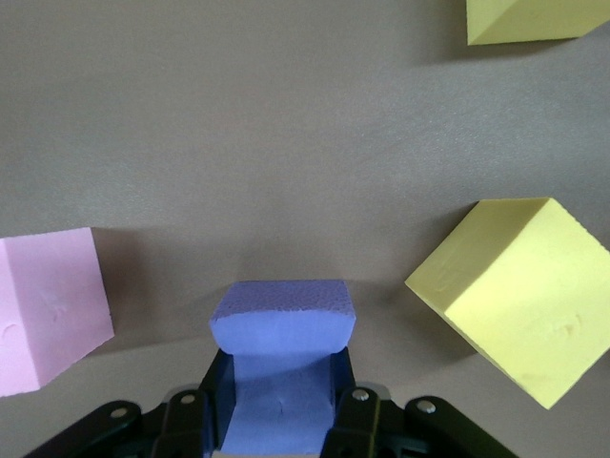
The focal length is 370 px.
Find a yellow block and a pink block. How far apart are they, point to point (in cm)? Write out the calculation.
Yellow block: pixel (518, 279), depth ≈ 14.3 cm
Pink block: pixel (53, 304), depth ≈ 16.2 cm
Difference across the image ≈ 19.6 cm
Depth difference = 16.2 − 14.3 = 1.9 cm
Total distance = √(difference across the image² + depth difference²) = √(19.6² + 1.9²) = 19.7 cm
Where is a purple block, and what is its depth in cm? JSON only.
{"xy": [282, 328], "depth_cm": 14.2}
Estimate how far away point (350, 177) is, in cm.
20.0
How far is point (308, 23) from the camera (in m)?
0.194
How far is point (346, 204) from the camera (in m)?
0.201
